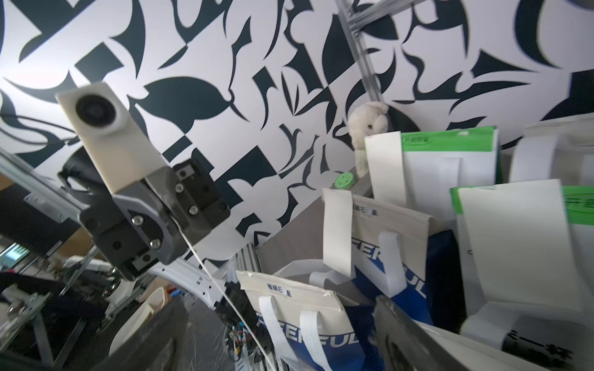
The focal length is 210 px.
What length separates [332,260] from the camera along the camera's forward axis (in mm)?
384

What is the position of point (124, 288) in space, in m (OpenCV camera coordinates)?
(-0.906, 0.531, 1.165)

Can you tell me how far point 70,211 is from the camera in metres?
0.64

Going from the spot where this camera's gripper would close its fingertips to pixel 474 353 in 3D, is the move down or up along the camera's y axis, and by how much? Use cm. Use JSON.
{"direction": "down", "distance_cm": 6.9}

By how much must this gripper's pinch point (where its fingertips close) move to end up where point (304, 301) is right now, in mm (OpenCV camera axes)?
(26, 98, 193)

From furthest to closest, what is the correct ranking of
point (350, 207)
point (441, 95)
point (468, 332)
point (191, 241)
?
point (441, 95), point (350, 207), point (468, 332), point (191, 241)

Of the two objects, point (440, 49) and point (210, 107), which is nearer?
point (440, 49)

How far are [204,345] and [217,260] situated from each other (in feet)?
0.94

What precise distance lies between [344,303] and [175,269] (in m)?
0.38

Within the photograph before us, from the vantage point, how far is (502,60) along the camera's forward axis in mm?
423

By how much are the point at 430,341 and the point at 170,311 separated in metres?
0.09

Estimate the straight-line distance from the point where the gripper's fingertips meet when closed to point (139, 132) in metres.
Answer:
0.18

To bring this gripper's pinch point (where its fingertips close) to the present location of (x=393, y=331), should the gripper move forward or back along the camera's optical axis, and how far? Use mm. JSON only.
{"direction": "back", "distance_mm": 19}

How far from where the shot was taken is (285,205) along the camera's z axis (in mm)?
874

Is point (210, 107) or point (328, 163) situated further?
point (328, 163)

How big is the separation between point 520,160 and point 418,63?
48.8 cm

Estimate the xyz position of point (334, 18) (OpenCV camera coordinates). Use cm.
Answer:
(15.9, -51.4, 67.7)

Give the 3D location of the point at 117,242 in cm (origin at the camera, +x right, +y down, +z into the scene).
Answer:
(-13.8, 4.2, 17.1)

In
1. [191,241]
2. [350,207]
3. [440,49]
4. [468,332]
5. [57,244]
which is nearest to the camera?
[191,241]

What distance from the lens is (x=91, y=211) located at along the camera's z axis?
0.16 meters

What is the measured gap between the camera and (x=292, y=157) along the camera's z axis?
2.653ft

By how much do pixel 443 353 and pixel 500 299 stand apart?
0.27 metres

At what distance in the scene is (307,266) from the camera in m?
0.40

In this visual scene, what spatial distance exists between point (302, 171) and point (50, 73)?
2.498 feet

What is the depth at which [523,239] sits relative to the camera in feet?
0.66

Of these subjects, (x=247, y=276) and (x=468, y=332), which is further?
(x=247, y=276)

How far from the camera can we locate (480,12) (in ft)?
1.33
